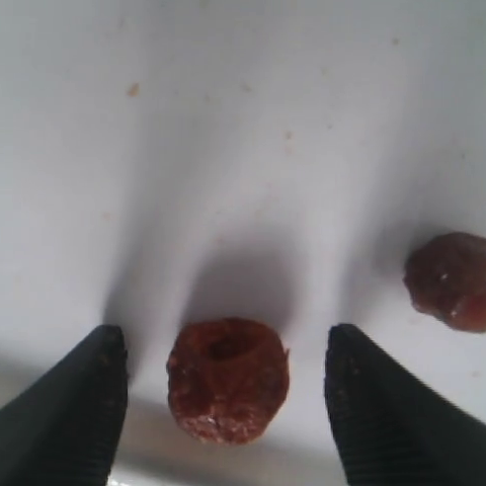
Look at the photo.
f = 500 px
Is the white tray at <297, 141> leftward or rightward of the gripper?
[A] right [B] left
A
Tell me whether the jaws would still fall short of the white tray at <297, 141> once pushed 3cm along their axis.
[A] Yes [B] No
B
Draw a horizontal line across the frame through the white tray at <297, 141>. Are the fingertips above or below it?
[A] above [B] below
B
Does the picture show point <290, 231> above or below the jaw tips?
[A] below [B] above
B
